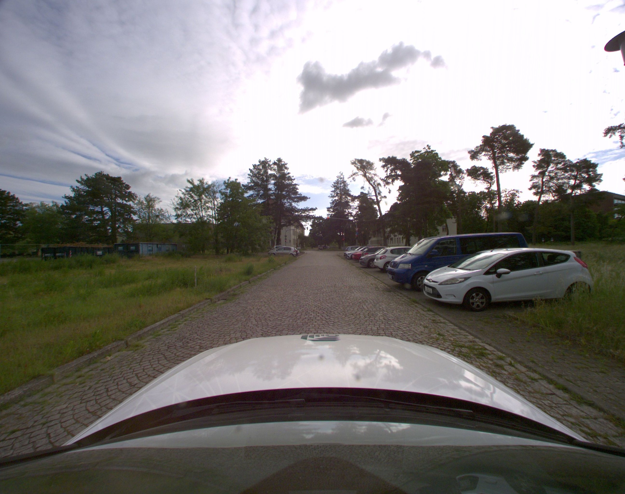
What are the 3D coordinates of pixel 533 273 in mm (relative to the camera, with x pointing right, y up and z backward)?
(5312, -676, -5730)

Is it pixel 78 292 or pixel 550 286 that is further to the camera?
pixel 78 292

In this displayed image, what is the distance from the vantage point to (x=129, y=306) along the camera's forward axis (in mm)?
5781

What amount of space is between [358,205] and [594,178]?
1859 inches

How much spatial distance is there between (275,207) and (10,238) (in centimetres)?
6405

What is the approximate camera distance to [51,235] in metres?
45.9

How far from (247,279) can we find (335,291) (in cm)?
467

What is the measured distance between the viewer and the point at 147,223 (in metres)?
52.6

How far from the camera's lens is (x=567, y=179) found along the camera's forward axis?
50.7m

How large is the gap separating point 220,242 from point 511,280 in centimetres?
2906

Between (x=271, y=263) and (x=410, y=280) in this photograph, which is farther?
(x=271, y=263)

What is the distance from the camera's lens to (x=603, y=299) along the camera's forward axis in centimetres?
429

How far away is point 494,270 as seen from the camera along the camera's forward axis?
19.1ft

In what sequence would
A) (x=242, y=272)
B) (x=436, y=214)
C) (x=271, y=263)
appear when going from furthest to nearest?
(x=436, y=214) > (x=271, y=263) > (x=242, y=272)

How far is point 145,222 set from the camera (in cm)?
5824

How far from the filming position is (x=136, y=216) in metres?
57.9

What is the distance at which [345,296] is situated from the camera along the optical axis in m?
6.98

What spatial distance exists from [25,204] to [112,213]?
2493 cm

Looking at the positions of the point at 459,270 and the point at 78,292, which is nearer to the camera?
the point at 459,270

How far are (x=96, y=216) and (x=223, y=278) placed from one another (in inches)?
2407

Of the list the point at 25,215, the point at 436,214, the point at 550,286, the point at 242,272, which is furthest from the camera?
the point at 25,215

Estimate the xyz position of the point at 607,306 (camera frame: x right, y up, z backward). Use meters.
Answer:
(4.69, -0.96, -3.78)

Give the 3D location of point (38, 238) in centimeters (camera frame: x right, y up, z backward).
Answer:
(-6289, 148, -5293)
